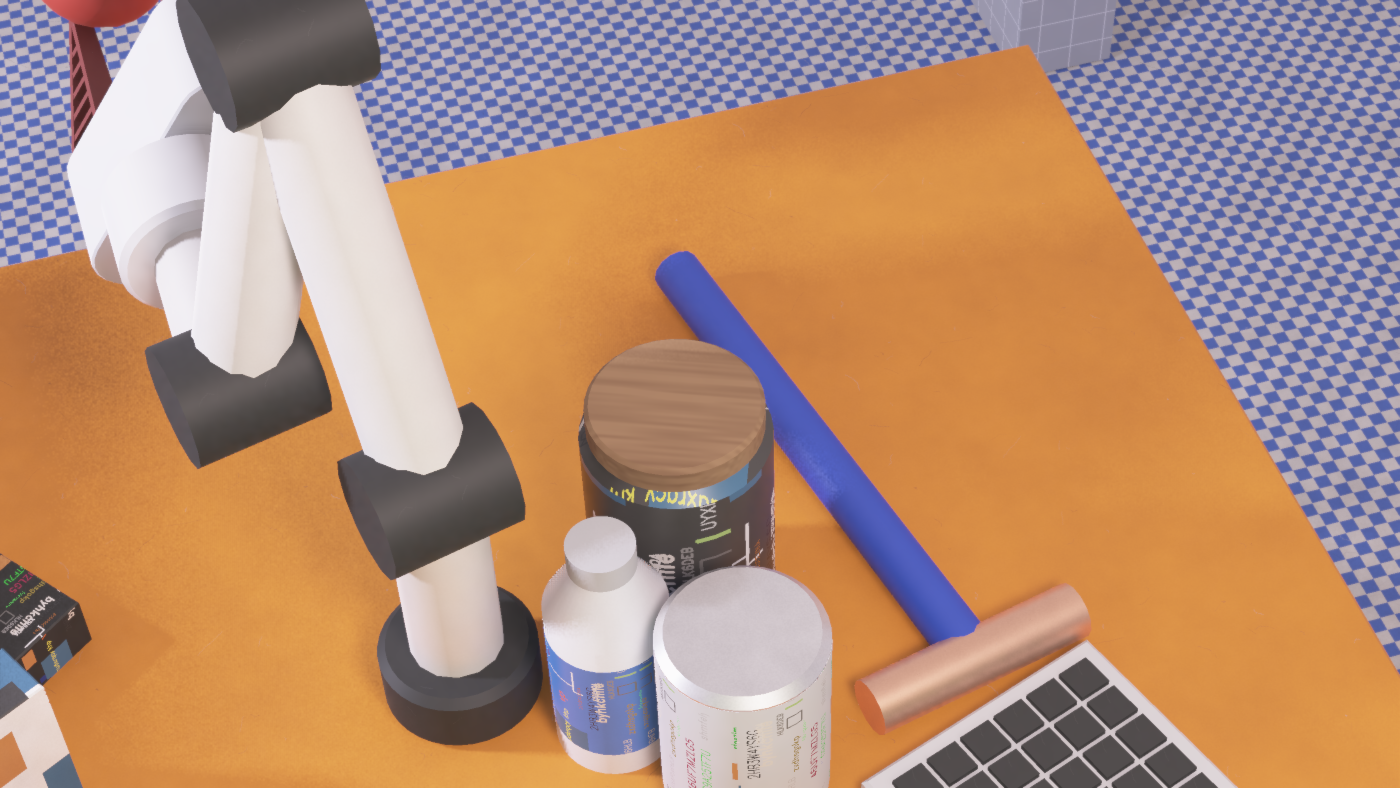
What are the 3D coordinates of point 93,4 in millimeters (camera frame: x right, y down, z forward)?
(-288, -185, 1176)

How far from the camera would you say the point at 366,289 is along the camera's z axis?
3.197 ft

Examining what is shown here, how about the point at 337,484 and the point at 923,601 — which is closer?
the point at 923,601

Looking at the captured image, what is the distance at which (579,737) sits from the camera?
1.09 m

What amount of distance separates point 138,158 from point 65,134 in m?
1.51

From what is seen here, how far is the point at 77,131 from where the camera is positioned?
1.19 metres

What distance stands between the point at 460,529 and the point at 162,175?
0.21 metres

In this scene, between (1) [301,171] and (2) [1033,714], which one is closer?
(1) [301,171]

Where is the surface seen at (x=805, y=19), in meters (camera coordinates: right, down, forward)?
(0.111, -0.395, 2.611)

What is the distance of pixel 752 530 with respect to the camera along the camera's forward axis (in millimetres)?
1083

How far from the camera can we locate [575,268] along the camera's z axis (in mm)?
1316

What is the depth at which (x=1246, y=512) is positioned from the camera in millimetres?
1193

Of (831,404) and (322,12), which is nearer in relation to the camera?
(322,12)

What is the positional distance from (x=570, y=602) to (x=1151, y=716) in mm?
269

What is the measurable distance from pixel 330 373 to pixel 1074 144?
428 mm

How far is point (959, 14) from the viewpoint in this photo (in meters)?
2.61

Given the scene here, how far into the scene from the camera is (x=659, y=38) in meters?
2.60
